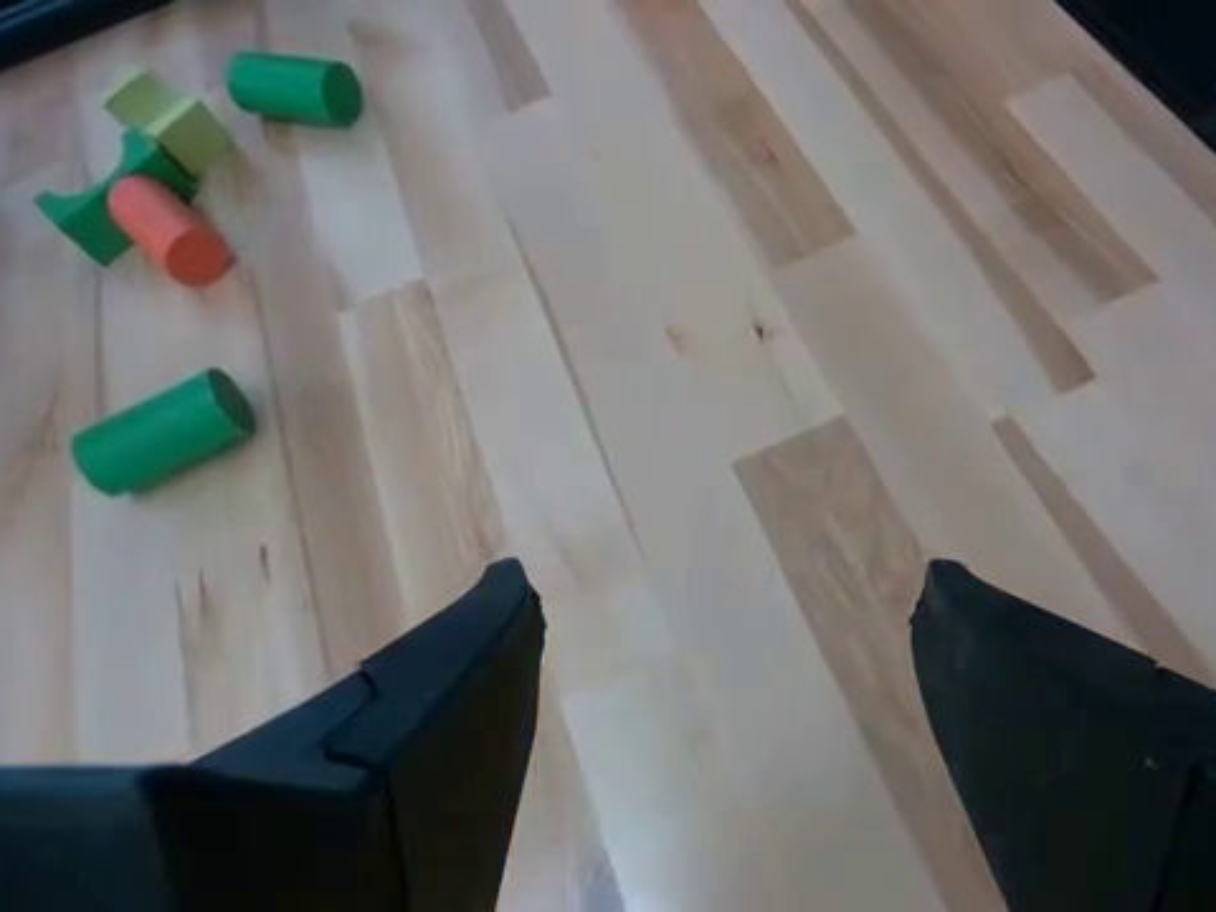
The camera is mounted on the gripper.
I need to know whether the green cylinder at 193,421 is too wide for fingers that open to 6 centimeters. Is it?
A: No
B: Yes
A
In this wrist photo, which way must the green cylinder be shifted sideways to sit at the horizontal centre?
A: right
B: left
A
Does the green bar-shaped block at 74,211 need to move down or up in the image so that it reaches the green cylinder?
A: down
B: up
A
Which horizontal direction should the green bar-shaped block at 74,211 be moved so that it is in the centre of the image, not off to one side?
A: left
B: right
B
